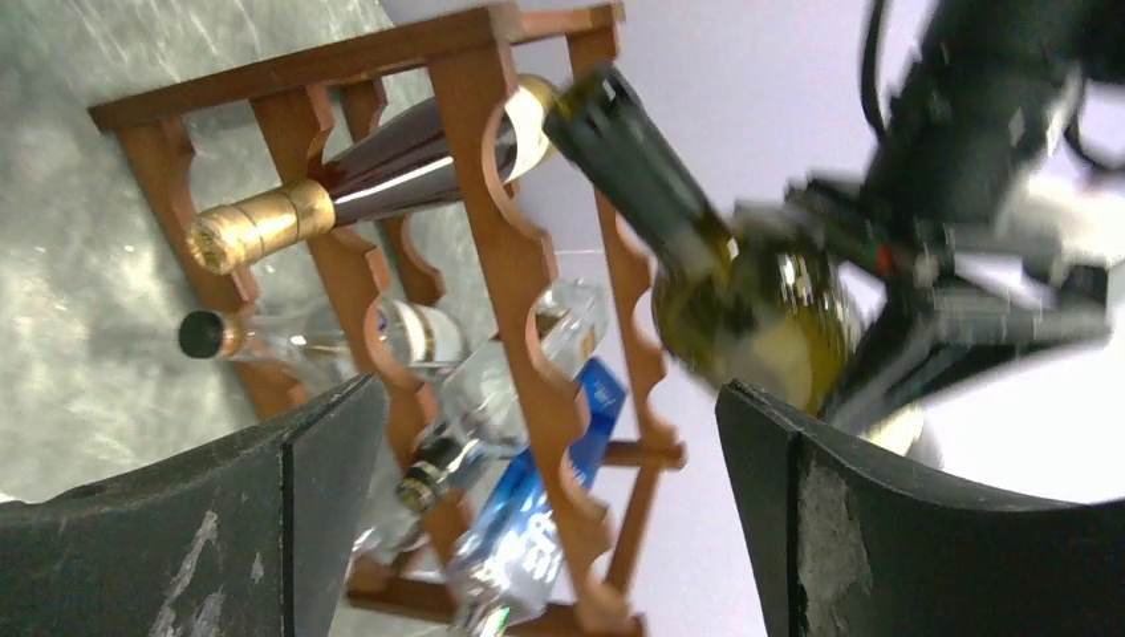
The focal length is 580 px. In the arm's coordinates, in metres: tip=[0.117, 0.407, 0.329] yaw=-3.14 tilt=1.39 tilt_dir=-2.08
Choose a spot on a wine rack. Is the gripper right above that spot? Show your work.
Wine rack: pixel (458, 43)
Spot straight below the gripper: left of the picture
Gap right in the picture ≈ 0.053 m
Gap up in the picture ≈ 0.150 m
Picture right, in the arm's axes = (cos(yaw), sin(yaw)) = (cos(-3.14), sin(-3.14)) = (-1.000, -0.002)
Picture up, in the arm's axes = (-sin(yaw), cos(yaw)) = (0.002, -1.000)
Move = gap right × picture right + gap up × picture up = 0.053 × (-1.000, -0.002) + 0.150 × (0.002, -1.000) = (-0.053, -0.150) m
Target = tip + move = (0.117, 0.407) + (-0.053, -0.150) = (0.064, 0.257) m
Distance to move = √((-0.053)² + (-0.150)²) = 0.159 m
Lined up (within 0.02 m)? 0.159 ≥ 0.02, so no
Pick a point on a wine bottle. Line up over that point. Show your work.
Wine bottle: pixel (388, 178)
Spot straight below the gripper: left of the picture
Gap right in the picture ≈ 0.114 m
Gap up in the picture ≈ 0.125 m
Picture right, in the arm's axes = (cos(yaw), sin(yaw)) = (cos(-3.14), sin(-3.14)) = (-1.000, -0.002)
Picture up, in the arm's axes = (-sin(yaw), cos(yaw)) = (0.002, -1.000)
Move = gap right × picture right + gap up × picture up = 0.114 × (-1.000, -0.002) + 0.125 × (0.002, -1.000) = (-0.114, -0.125) m
Target = tip + move = (0.117, 0.407) + (-0.114, -0.125) = (0.003, 0.282) m
Distance to move = √((-0.114)² + (-0.125)²) = 0.169 m
Already lined up (within 0.02 m)? 0.169 ≥ 0.02, so no
